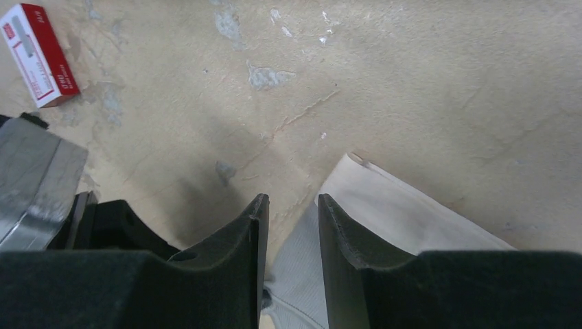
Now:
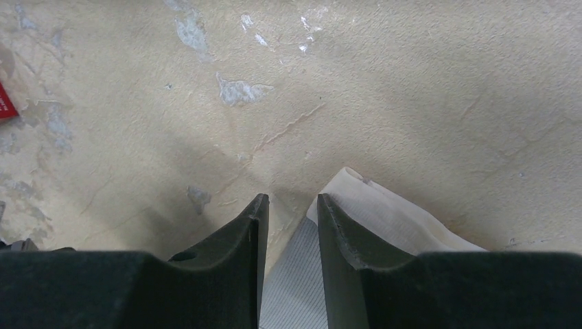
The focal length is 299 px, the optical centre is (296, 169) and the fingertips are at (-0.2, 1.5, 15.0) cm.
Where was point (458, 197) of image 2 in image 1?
[458, 180]
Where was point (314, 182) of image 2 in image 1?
[327, 161]
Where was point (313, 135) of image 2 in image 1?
[328, 118]
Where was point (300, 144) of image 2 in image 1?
[316, 126]
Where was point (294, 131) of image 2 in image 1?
[311, 114]
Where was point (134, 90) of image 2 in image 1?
[176, 74]
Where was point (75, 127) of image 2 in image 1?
[125, 104]
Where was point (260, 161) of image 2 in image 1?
[280, 140]
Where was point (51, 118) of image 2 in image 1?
[106, 96]
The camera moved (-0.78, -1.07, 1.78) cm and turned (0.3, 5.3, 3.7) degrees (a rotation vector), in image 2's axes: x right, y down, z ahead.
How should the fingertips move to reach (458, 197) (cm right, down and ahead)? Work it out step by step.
In image 1: (458, 180)
Lens distortion: small
With the camera's turn undone = (458, 180) rotated by (-0.3, -5.3, -3.7) degrees = (424, 172)
Shift in x = 424 - 458 = -34 px
Pixels from centre = 424 - 296 = 128 px
Depth = (focal length * move right - pixels from centre * move ahead) / shift = (299 * (-0.78) - 128 * 1.78) / (-34) = (-233.22 - 227.84) / (-34) = -461.06 / (-34) = 13.6 cm
Right of the camera = (x - centre x) * depth / focal length = (458 - 296) * 13.6 / 299 = 7.4 cm
Down from the camera = (y - centre y) * depth / focal length = (197 - 169) * 13.6 / 299 = 1.3 cm
From the fingertips = (right, down, depth) - fingertips = (7.4, 1.3, 13.6) - (-0.2, 1.5, 15.0) = (7.6, -0.2, -1.4) cm
Between the fingers? no
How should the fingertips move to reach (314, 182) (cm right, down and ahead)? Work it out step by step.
In image 1: (327, 161)
Lens distortion: small
With the camera's turn undone = (327, 161) rotated by (-0.3, -5.3, -3.7) degrees = (299, 162)
Shift in y = 162 - 182 = -20 px
Pixels from centre = 162 - 169 = -7 px
Depth = (focal length * move down - pixels from centre * move ahead) / shift = (299 * (-1.07) - (-7) * 1.78) / (-20) = (-319.93 - (-12.46)) / (-20) = -307.47 / (-20) = 15.4 cm
Right of the camera = (x - centre x) * depth / focal length = (314 - 296) * 15.4 / 299 = 0.9 cm
Down from the camera = (y - centre y) * depth / focal length = (182 - 169) * 15.4 / 299 = 0.7 cm
From the fingertips = (right, down, depth) - fingertips = (0.9, 0.7, 15.4) - (-0.2, 1.5, 15.0) = (1.1, -0.8, 0.4) cm
Between the fingers? maybe
